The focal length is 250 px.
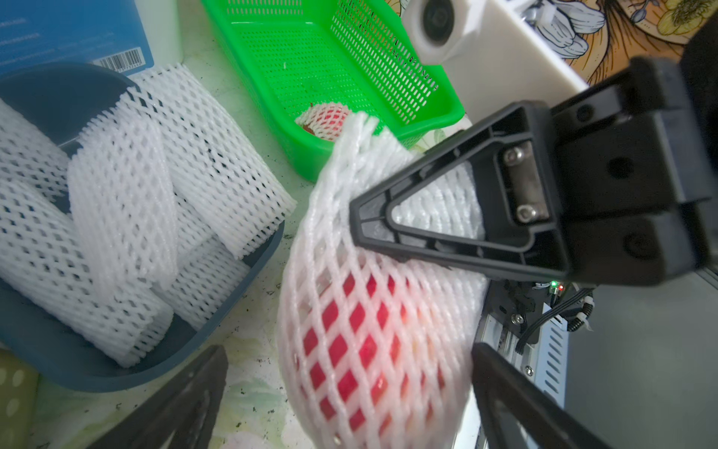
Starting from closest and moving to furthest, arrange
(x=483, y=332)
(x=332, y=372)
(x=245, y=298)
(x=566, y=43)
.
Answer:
(x=332, y=372)
(x=245, y=298)
(x=483, y=332)
(x=566, y=43)

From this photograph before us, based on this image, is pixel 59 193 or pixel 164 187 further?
pixel 59 193

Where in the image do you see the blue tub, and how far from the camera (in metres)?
(202, 335), 0.156 metres

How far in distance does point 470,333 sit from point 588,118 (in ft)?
0.283

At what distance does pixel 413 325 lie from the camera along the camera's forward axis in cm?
7.7

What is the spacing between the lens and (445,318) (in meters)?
0.084

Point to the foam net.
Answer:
(338,183)

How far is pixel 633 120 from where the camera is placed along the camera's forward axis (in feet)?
0.263

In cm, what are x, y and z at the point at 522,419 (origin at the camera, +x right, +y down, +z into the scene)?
(4.7, 5.2, 6.9)

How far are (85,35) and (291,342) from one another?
33.5 cm

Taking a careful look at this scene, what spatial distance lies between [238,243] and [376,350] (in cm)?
14.4

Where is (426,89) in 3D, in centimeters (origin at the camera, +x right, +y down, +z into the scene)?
(10.8, -17.2, 36.3)

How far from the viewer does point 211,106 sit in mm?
192

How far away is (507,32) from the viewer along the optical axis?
0.360 ft

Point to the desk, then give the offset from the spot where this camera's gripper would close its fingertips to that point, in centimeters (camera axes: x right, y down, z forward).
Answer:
(256, 322), offset (-8.5, 3.8, 13.0)

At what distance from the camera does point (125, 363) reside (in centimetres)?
16.6

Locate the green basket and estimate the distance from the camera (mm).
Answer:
(280, 127), 216 mm

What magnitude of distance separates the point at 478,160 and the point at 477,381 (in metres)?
0.079

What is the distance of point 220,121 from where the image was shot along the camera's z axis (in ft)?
0.627

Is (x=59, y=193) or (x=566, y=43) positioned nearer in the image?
(x=59, y=193)

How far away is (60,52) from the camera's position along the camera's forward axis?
22.4 centimetres

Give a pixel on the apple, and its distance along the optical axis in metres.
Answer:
(360, 373), 0.068 metres
